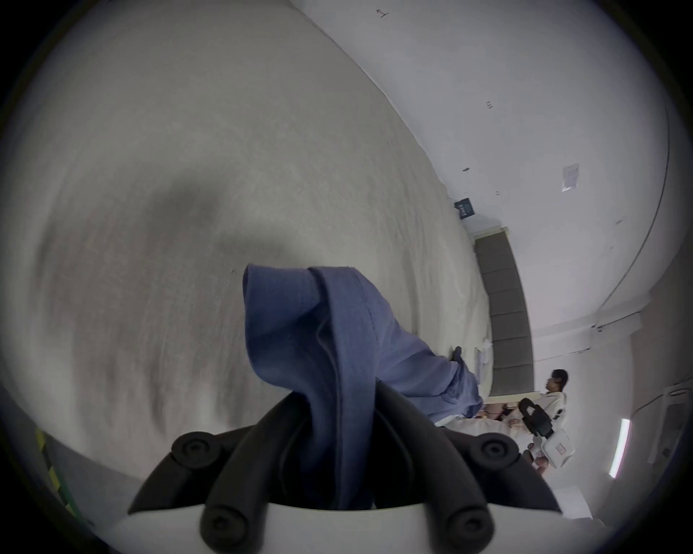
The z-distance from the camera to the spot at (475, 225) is one hundred thirty-six centimetres.
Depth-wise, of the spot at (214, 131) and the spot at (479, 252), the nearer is the spot at (214, 131).
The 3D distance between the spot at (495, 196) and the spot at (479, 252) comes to forty-three centimetres.
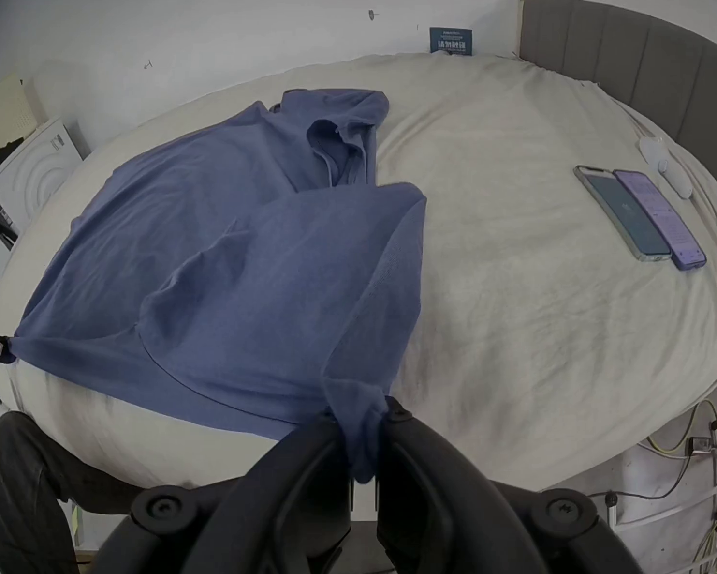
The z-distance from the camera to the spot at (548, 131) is thirty centimetres.
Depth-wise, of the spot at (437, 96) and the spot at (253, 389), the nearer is the spot at (253, 389).
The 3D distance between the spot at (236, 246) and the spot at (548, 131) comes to forty-four centimetres.
